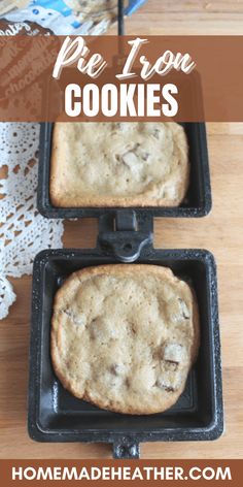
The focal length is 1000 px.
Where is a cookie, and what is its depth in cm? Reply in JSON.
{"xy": [125, 336], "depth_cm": 58.1}
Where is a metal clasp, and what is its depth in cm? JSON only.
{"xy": [126, 233], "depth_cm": 57.5}
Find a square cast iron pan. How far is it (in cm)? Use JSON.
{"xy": [104, 423], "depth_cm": 56.9}
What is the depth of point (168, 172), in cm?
61.4
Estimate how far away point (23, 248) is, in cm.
61.5
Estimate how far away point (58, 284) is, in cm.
59.8
